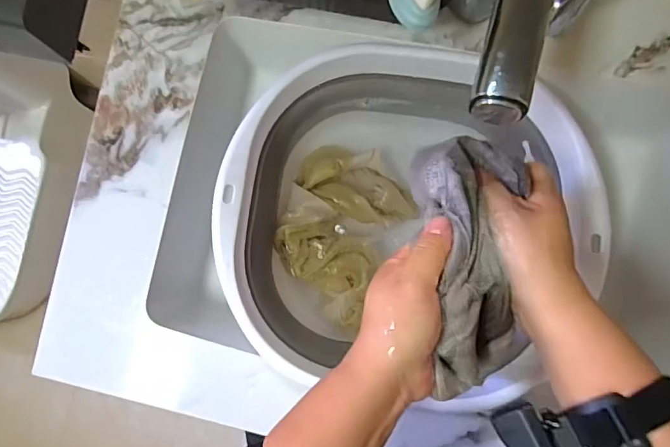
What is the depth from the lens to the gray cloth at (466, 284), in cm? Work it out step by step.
Edges: (471, 136), (471, 389)
Physical span across the line of sight ≈ 18.5 cm
Apparent span = 389 - 136 = 253 px
Focal length ≈ 480 px
Depth = focal length · physical span / apparent span = 480 · 18.5 / 253 = 35.1 cm
